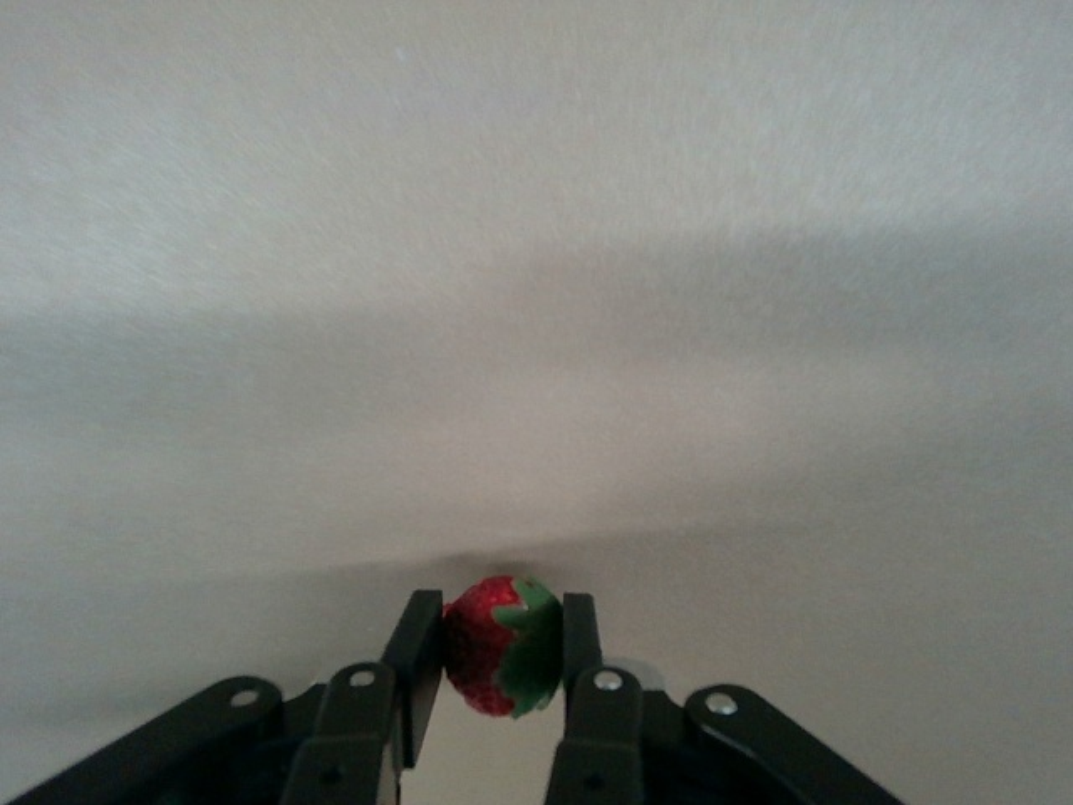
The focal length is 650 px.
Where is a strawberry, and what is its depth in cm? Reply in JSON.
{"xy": [505, 624], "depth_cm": 14.9}
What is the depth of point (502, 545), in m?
0.177
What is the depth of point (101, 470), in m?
0.170
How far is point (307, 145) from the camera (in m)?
0.153
